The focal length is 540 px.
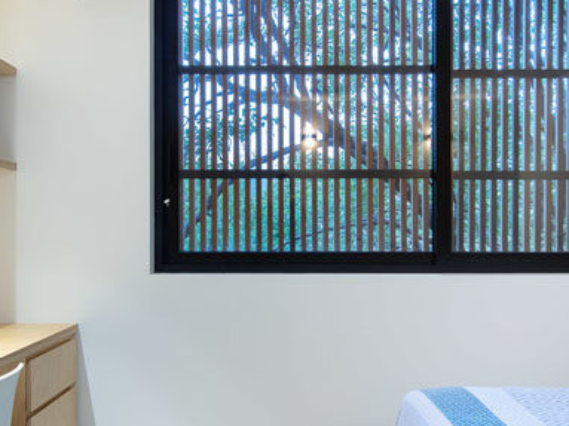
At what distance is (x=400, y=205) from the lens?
2689 millimetres

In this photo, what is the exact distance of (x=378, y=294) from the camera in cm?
258

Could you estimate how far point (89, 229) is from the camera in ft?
8.50

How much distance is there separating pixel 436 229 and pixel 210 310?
118 centimetres

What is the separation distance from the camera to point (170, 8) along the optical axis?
8.90 feet

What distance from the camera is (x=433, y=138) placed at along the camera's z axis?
2.69 m

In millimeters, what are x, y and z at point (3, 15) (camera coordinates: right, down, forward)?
(-1351, -950, 2593)

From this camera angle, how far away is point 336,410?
8.40 feet

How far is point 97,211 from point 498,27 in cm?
219

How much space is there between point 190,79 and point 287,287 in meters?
1.15

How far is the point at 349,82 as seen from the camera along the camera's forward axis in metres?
2.69

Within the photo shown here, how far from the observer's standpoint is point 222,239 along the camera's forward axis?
271 centimetres

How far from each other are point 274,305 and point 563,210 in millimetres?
1521

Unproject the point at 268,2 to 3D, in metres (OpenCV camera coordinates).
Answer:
(-0.08, -1.06, 2.72)

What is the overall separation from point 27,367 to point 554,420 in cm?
188

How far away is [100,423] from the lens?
8.36 ft

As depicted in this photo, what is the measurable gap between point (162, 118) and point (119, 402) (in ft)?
4.61

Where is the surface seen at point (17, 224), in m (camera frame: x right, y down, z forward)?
(-1.29, 0.06, 2.59)
